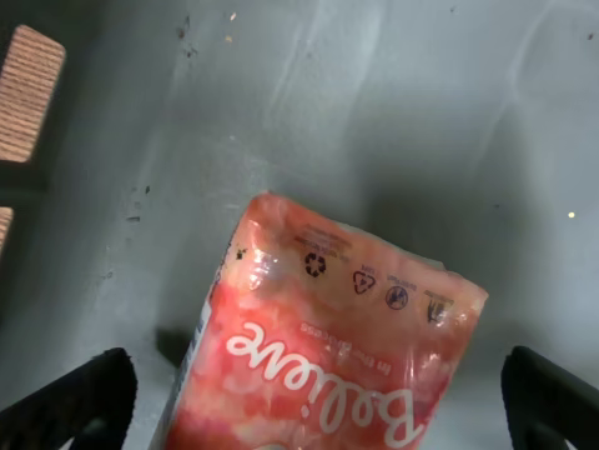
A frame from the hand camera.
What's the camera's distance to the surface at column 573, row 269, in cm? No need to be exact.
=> About 10 centimeters.
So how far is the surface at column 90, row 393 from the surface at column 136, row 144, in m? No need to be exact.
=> Looks like 0.06 meters.
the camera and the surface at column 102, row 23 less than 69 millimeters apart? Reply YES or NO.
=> NO
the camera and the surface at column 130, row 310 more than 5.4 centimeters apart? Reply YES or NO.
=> YES
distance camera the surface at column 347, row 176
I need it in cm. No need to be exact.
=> Somewhere near 10 centimeters.
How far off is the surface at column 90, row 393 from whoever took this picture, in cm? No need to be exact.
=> 8 centimeters or so.
